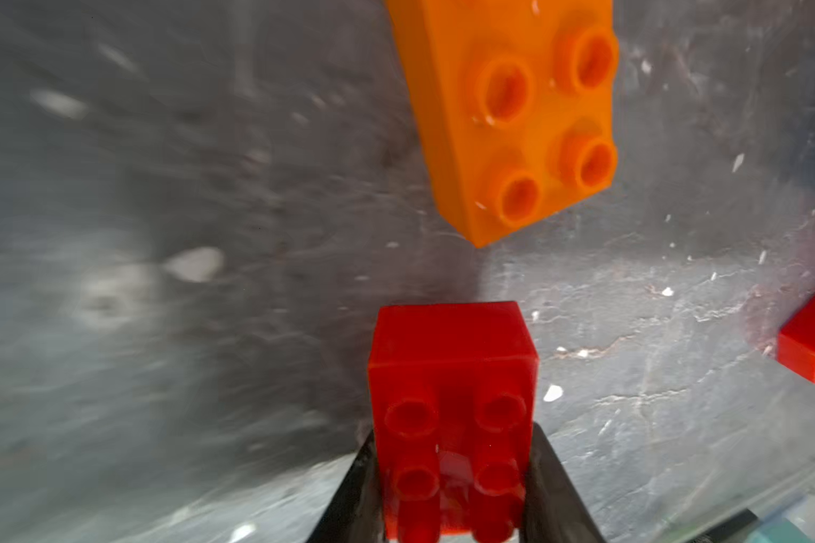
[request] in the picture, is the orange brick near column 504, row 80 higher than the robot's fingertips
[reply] Yes.
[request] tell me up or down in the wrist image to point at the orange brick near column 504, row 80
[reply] Up, in its own frame.
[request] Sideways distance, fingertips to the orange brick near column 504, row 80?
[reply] Roughly 0.7 cm right.
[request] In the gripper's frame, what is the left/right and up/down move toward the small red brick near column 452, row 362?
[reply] 0.1 cm left and 3.9 cm up in the tool frame.
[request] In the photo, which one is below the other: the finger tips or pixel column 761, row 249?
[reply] In the photo, the finger tips are below pixel column 761, row 249.
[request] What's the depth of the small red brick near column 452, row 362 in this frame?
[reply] Maybe 6.7 cm.
